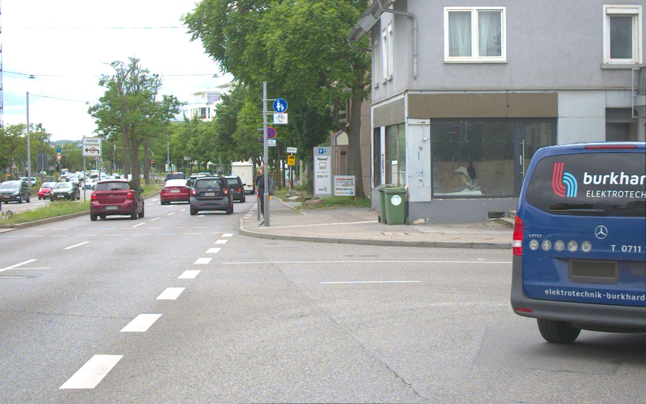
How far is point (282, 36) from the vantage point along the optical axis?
4578cm

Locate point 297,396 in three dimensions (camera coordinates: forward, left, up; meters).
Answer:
(8.04, 0.16, -1.38)

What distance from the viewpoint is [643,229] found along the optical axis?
917 cm

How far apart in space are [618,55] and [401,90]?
7200mm

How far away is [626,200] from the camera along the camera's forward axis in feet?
30.4

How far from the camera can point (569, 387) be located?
859 cm

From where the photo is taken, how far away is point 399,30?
35.4m

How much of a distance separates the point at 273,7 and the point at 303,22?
3.19m

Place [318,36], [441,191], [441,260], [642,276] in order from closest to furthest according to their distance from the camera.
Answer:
[642,276] < [441,260] < [441,191] < [318,36]

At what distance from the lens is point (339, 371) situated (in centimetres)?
915

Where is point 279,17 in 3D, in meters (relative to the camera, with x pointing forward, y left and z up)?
(47.21, 1.68, 7.33)

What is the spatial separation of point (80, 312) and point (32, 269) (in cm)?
655

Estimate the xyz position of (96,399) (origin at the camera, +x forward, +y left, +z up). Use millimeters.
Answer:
(7899, 1541, -1370)

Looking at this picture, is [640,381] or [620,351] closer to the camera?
[640,381]

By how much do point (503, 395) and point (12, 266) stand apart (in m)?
13.4

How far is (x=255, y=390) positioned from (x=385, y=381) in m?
1.05

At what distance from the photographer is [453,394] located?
8.23 metres

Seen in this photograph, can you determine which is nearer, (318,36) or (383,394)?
(383,394)

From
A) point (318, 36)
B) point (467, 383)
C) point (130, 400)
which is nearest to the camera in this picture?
point (130, 400)

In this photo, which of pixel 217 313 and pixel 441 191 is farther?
pixel 441 191

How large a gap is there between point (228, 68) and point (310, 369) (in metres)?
41.9

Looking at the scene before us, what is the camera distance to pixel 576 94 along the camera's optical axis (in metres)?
31.2

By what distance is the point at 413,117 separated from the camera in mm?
32589
